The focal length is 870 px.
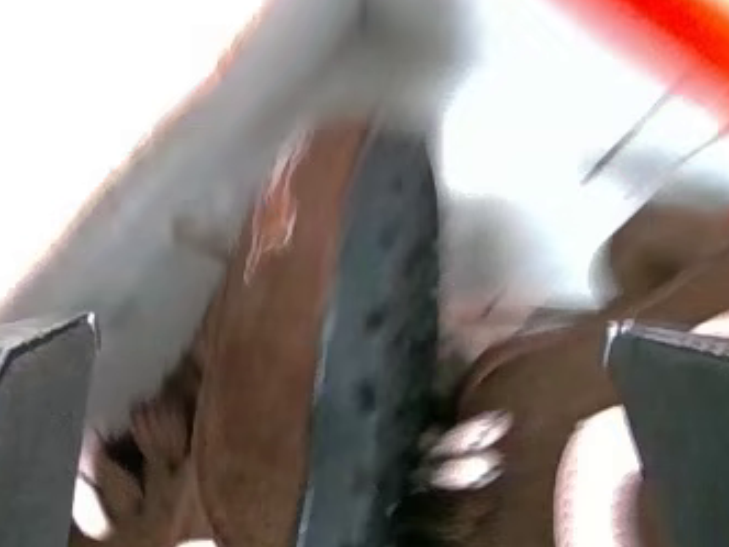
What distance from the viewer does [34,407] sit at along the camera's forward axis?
77mm

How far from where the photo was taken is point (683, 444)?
9.1 centimetres

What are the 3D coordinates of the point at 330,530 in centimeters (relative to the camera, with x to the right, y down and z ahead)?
(-0.6, 4.4, 14.8)

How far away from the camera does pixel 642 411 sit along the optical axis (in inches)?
4.01

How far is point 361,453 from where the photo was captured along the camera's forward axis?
0.499 ft

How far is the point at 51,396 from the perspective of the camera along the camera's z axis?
82mm

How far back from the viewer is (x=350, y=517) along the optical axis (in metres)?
0.150

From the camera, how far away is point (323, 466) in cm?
14.8

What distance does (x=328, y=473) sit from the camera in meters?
0.148

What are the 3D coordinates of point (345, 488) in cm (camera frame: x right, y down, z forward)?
(-0.3, 3.7, 15.0)

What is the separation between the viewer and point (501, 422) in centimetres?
17.6
